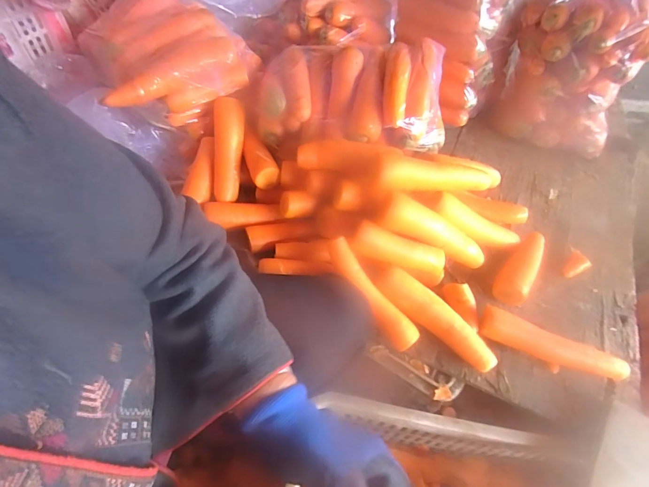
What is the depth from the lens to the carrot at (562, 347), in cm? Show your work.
Edges: (481, 318), (626, 378)
Physical span parallel to the image plane ~ 23.3 cm
Apparent span = sqrt((626 - 481)**2 + (378 - 318)**2) = 157 px
Focal length ~ 350 px
Depth = focal length * physical span / apparent span = 350 * 23.3 / 157 = 51.9 cm
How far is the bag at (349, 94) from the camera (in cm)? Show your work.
Edges: (255, 94), (438, 94)
Physical span parallel to the image plane ~ 33.6 cm
Apparent span = 438 - 255 = 183 px
Depth = focal length * physical span / apparent span = 350 * 33.6 / 183 = 64.3 cm
